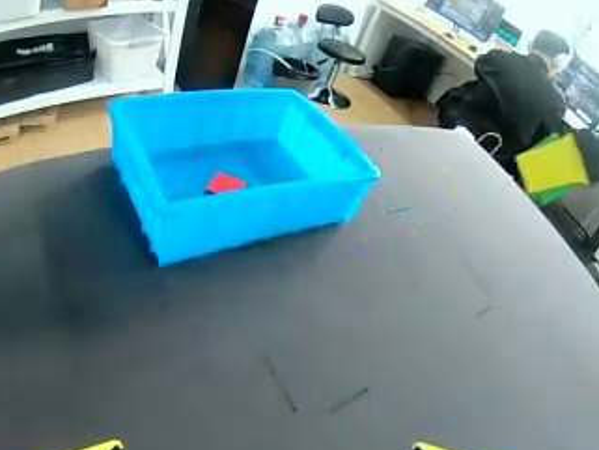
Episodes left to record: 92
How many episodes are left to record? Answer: 92 episodes
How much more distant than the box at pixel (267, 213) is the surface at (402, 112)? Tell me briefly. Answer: Looks like 241.2 cm.
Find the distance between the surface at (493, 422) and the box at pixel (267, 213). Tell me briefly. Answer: Close to 28.9 cm.
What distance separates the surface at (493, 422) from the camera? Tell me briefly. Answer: Approximately 30.8 cm.
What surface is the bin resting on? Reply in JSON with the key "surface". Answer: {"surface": "dark grey tabletop"}
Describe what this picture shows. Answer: A blue plastic bin with a small red object in it sits on a dark table, with shelves, a stool and a person at a desk with monitors in the background.
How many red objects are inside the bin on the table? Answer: There is one red object inside the bin.
